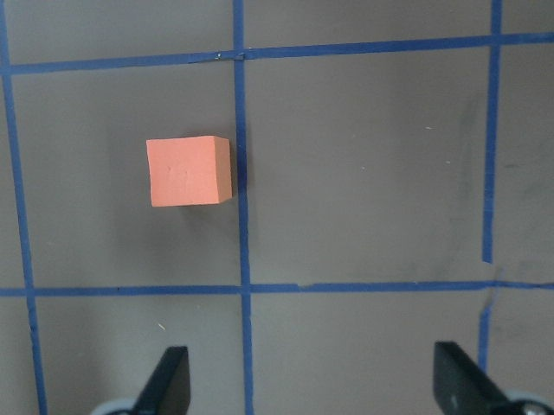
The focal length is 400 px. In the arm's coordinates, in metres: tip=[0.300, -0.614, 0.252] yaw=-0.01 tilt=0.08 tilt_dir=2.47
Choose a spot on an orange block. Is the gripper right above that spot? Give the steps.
Orange block: pixel (189, 168)
Spot straight below the gripper: (308, 252)
Offset right in the picture ≈ -0.101 m
Offset up in the picture ≈ 0.084 m
Picture right, in the arm's axes = (cos(yaw), sin(yaw)) = (cos(-0.01), sin(-0.01)) = (1.000, -0.010)
Picture up, in the arm's axes = (-sin(yaw), cos(yaw)) = (0.010, 1.000)
Move = offset right * picture right + offset up * picture up = -0.101 * (1.000, -0.010) + 0.084 * (0.010, 1.000) = (-0.100, 0.085) m
Goal = tip + move = (0.300, -0.614) + (-0.100, 0.085) = (0.200, -0.529) m
Distance to move = sqrt((-0.100)^2 + 0.085^2) = 0.131 m
Lined up (within 0.02 m)? 0.131 >= 0.02, so no
